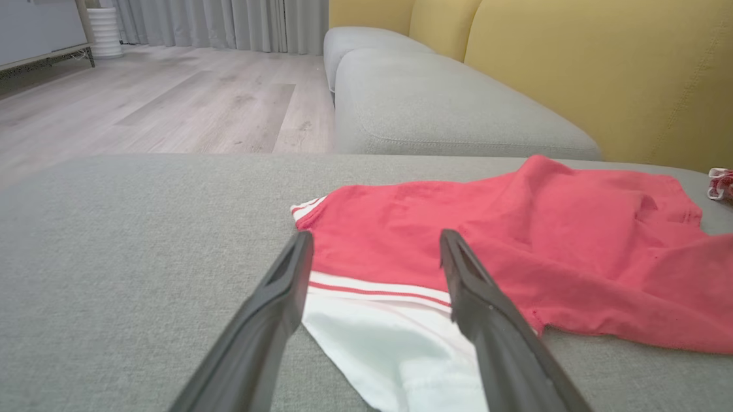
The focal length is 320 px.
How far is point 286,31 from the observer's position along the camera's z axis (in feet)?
10.89

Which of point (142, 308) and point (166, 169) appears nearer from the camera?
point (142, 308)

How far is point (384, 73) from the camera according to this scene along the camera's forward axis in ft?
3.11

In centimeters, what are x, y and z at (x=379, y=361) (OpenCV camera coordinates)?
(0.7, 8.7, 17.4)

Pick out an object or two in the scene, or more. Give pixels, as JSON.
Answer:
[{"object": "garment", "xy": [545, 253]}]

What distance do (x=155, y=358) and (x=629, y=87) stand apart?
0.92 meters

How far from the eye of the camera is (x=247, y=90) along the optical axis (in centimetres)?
204.3

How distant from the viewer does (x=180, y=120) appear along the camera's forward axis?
1.52m

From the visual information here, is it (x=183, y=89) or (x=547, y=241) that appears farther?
(x=183, y=89)

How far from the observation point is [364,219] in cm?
26.1

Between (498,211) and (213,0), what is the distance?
3840 millimetres

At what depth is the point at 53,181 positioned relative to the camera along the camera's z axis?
33.7cm

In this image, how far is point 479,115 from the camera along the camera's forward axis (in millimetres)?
681

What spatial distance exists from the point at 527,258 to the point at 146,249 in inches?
10.91

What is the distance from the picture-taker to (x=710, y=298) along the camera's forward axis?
214 mm

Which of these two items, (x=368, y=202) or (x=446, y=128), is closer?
(x=368, y=202)

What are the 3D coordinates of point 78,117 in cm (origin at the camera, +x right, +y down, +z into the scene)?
(-133.9, -41.1, 146.7)

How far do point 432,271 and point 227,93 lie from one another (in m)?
2.08
